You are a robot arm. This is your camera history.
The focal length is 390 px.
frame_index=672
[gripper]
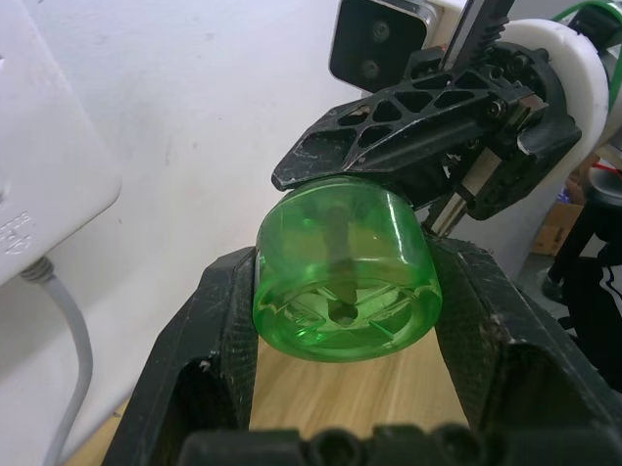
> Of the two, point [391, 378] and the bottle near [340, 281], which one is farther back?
Point [391, 378] is further away.
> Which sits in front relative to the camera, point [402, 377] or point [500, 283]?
Point [500, 283] is in front.
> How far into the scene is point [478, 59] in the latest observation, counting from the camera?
Estimated at 4.7 inches.
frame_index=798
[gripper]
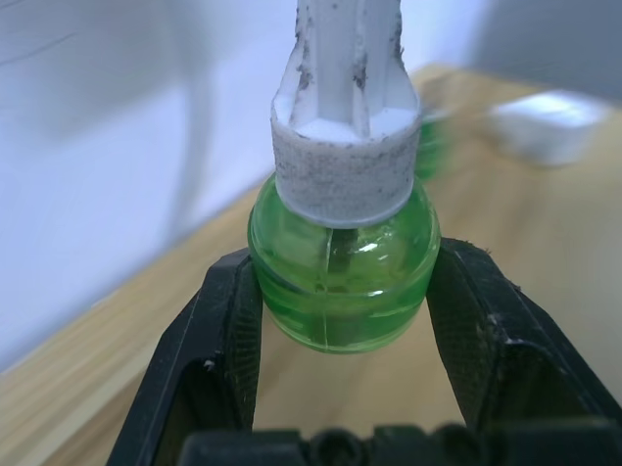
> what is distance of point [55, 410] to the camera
Point [55, 410] sits about 7.4 inches away.
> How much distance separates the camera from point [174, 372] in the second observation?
Somewhere near 2.4 inches.
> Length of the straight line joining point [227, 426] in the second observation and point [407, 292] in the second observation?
Approximately 1.6 inches.
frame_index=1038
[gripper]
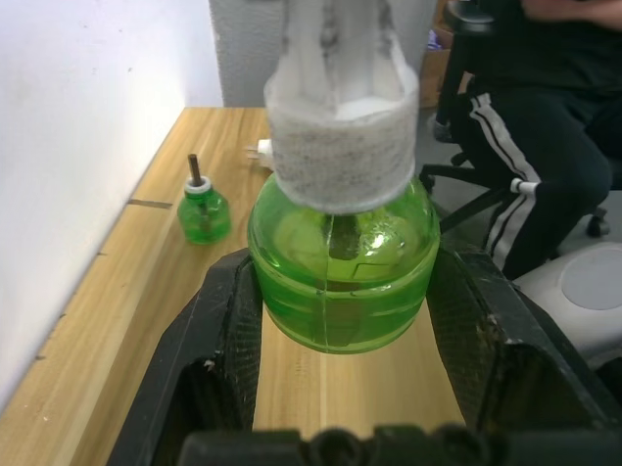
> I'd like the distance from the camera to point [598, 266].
Estimated at 12.2 inches.
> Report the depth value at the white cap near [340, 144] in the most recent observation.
Approximately 2.3 inches.
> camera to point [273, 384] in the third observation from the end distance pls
Close to 13.2 inches.
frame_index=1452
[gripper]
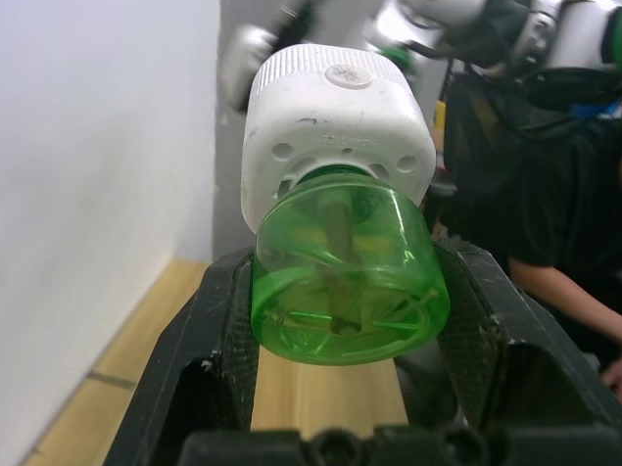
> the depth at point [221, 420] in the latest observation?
It's roughly 2.6 inches from the lens.
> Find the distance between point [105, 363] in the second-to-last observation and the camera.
The camera is 10.4 inches from point [105, 363] in the second-to-last observation.
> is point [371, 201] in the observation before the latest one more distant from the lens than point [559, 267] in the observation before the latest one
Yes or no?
No
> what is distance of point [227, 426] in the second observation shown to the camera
About 2.6 inches from the camera.
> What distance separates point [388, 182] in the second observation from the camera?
Roughly 2.5 inches.
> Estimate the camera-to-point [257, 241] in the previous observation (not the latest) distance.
3.2 inches.
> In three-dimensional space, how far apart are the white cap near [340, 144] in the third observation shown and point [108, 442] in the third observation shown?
Somewhere around 10.0 inches.
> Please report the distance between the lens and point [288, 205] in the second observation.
2.8 inches from the camera.
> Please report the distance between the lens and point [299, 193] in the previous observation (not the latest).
Point [299, 193] in the previous observation (not the latest) sits about 2.7 inches away.
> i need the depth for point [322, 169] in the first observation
That's 3.7 inches.
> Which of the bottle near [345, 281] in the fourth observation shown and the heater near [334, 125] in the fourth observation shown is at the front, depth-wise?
The bottle, it seems.
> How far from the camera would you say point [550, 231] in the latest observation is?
The camera is 33.0 inches from point [550, 231] in the latest observation.
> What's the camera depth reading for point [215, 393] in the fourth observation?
It's 2.5 inches away.
